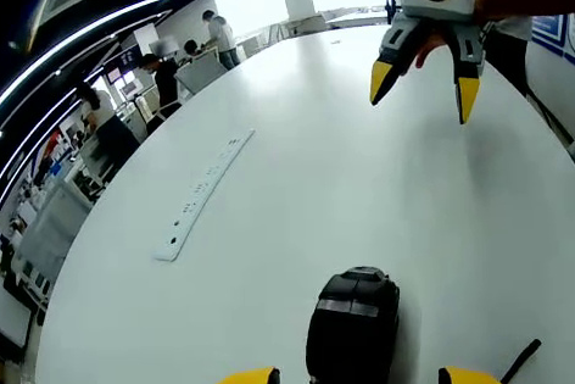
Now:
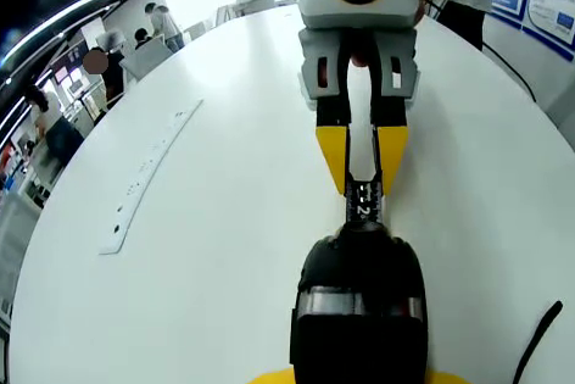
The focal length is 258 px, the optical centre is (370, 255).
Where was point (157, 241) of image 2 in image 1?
[211, 259]
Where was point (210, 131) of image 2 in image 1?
[260, 165]
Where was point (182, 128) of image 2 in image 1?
[235, 157]
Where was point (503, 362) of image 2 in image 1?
out of view
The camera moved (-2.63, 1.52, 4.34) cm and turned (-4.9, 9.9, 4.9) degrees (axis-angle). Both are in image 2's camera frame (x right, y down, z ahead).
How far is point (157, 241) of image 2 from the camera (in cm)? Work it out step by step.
Match in image 1: (211, 259)
Lens distortion: too large to triangulate
Estimated depth ≈ 18.4 cm
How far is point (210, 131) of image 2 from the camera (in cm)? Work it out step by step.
Match in image 1: (260, 165)
Lens distortion: too large to triangulate
Estimated depth ≈ 26.3 cm
